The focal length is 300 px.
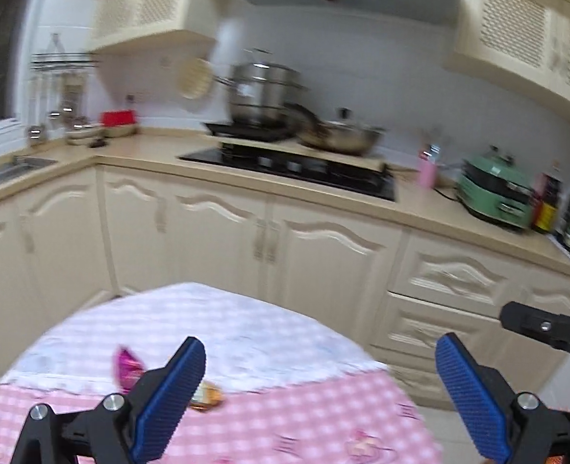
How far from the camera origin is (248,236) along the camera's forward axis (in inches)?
38.16

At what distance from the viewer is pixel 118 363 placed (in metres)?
0.274

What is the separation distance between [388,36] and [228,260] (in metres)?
1.145

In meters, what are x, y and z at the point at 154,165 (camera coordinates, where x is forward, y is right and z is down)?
(0.998, -0.470, -0.241)

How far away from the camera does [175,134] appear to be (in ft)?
5.097

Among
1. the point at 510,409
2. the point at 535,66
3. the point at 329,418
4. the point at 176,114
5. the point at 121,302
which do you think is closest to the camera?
the point at 510,409

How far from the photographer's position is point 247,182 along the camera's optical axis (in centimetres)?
89.8

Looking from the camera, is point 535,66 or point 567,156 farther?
point 567,156

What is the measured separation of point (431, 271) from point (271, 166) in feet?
1.965

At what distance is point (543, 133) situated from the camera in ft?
3.061

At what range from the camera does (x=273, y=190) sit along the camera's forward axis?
2.890ft

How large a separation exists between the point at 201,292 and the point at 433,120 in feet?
3.800

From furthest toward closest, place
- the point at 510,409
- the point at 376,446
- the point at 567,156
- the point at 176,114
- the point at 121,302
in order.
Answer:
the point at 176,114
the point at 567,156
the point at 121,302
the point at 376,446
the point at 510,409

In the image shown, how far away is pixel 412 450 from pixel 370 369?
134mm

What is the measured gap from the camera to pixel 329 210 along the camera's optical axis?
0.846m

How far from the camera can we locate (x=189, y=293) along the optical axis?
48.4cm

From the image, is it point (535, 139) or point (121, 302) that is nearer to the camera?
point (121, 302)

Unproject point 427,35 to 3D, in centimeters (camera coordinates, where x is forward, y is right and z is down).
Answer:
(100.0, 58.1, -87.1)

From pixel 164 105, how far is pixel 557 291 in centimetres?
201.4

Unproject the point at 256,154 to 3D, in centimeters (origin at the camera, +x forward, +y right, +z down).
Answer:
(102.9, -10.4, -26.8)

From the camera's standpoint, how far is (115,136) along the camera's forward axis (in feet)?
4.911

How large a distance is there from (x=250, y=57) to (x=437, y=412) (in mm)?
1607

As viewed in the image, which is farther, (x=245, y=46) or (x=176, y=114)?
(x=176, y=114)
